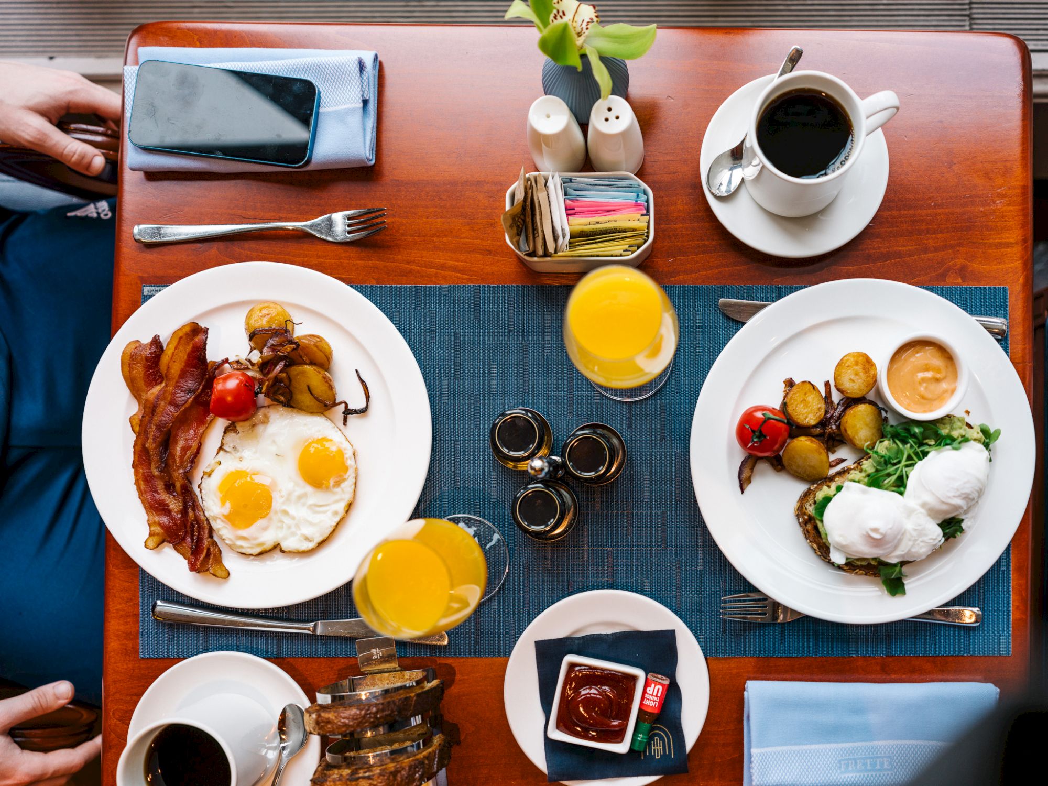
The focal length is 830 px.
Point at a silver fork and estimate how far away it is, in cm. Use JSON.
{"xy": [784, 613], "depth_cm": 64.4}
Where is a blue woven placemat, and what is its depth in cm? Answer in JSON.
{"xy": [617, 519], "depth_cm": 66.4}
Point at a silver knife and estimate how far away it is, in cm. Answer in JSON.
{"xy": [272, 623], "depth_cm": 65.9}
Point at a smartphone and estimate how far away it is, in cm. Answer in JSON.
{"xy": [224, 114], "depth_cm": 65.7}
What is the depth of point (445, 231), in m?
0.676
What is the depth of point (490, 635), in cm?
66.1
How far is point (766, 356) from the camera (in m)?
0.643
